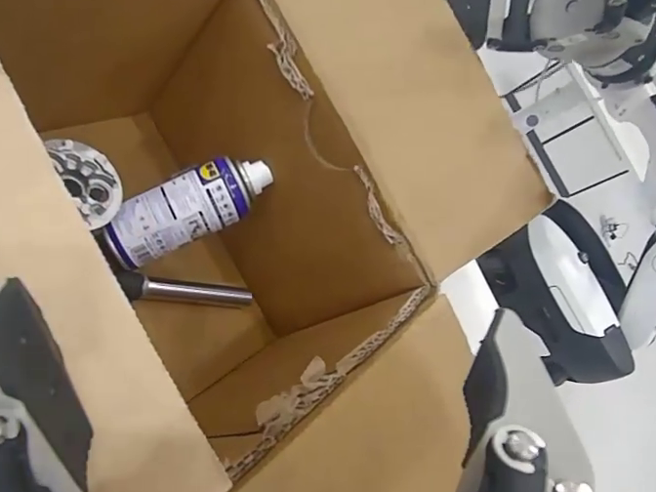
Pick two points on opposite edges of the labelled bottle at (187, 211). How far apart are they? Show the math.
Real size: about 4.1 cm
Edges: (172, 178), (199, 237)
Size in the image = sqrt((199 - 172)^2 + (237 - 178)^2) = 65 px
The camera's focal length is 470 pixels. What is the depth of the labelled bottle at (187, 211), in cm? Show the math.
Distance = focal length * real size / size in the image = 470 * 4.1 / 65 = 29.6 cm
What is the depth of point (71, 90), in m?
0.29
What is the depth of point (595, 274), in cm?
167.9
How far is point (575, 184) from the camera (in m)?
2.60
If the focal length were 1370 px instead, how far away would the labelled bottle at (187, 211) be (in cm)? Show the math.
Distance = focal length * real size / size in the image = 1370 * 4.1 / 65 = 86.4 cm
